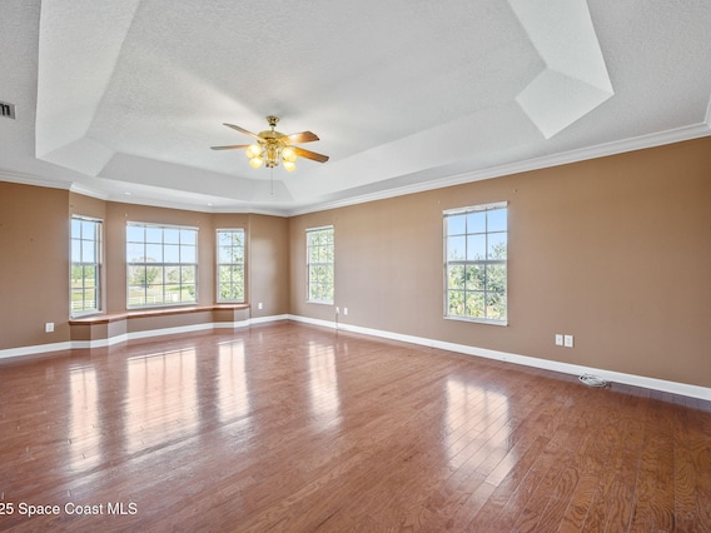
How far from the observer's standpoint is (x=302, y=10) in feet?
6.89

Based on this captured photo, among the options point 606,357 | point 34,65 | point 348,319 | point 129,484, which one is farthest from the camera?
point 348,319

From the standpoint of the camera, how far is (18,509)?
1.89 m

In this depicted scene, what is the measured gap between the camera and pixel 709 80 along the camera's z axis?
2.39 meters

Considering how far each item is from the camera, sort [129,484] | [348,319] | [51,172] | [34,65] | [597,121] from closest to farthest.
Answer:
[129,484] < [34,65] < [597,121] < [51,172] < [348,319]

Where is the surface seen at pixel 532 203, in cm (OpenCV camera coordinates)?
(225, -80, 427)

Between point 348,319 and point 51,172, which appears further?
point 348,319

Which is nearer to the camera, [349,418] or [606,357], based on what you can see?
[349,418]

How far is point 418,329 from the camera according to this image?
558cm

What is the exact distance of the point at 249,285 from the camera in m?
7.64

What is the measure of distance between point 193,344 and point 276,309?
7.97ft

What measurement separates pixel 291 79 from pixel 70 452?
321cm

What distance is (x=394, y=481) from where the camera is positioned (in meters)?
2.06

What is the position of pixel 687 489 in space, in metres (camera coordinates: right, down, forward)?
(1.92, 1.29, 1.91)

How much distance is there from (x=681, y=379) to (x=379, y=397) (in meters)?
2.95

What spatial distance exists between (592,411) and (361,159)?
157 inches

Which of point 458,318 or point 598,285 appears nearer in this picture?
point 598,285

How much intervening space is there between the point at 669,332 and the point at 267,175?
5.87m

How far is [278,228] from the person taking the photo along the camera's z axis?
8.10 m

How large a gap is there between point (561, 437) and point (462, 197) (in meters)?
3.39

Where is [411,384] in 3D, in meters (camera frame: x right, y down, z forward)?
(0.61, 1.29, 3.72)

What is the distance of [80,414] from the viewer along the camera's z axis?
3.08 m

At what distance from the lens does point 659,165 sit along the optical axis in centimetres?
337
